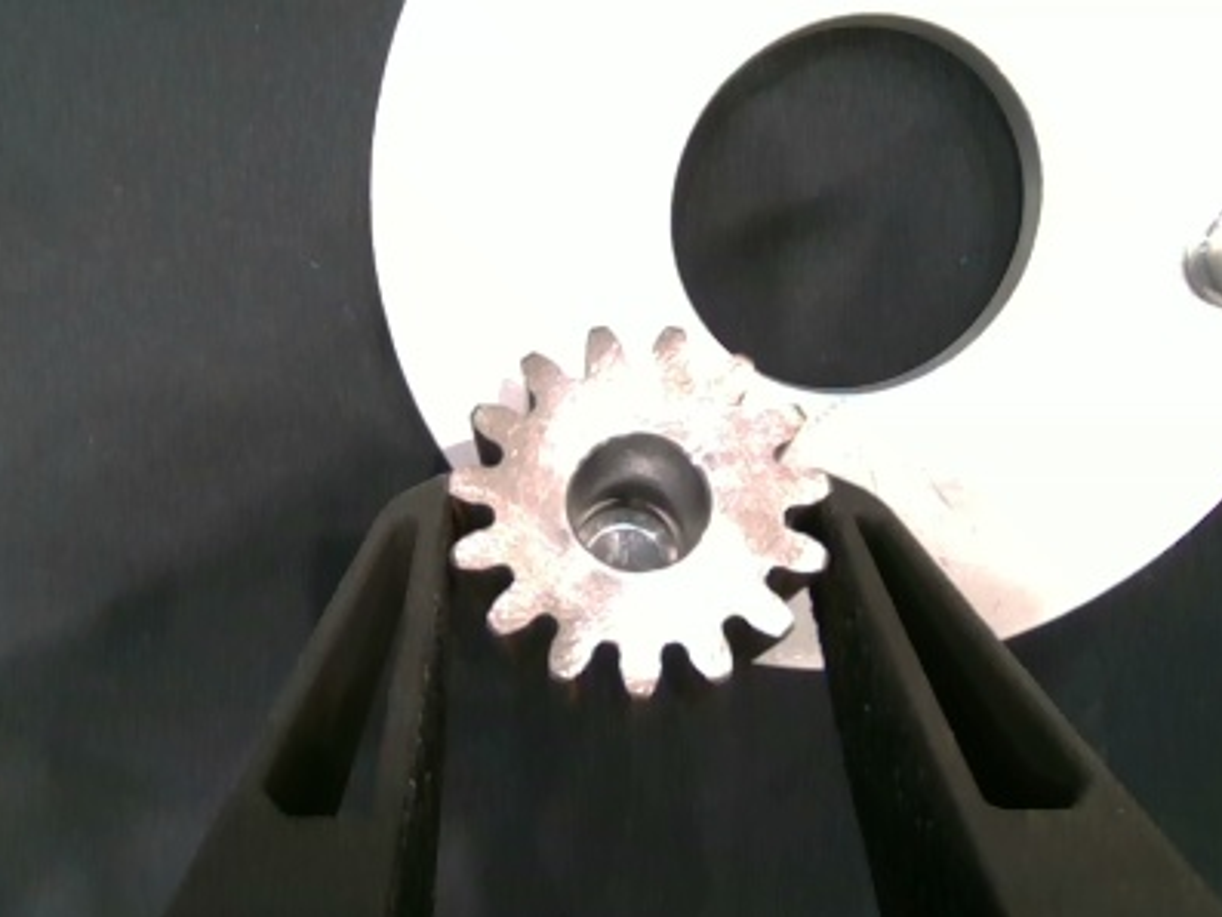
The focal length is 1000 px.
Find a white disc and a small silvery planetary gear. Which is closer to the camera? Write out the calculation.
White disc: at (1051, 450), depth: about 14.6 cm
Small silvery planetary gear: at (638, 490), depth: about 11.3 cm
Depths: 11.3 < 14.6
Closer: small silvery planetary gear
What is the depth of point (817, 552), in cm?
10.9
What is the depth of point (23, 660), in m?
0.180
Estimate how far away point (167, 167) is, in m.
0.153
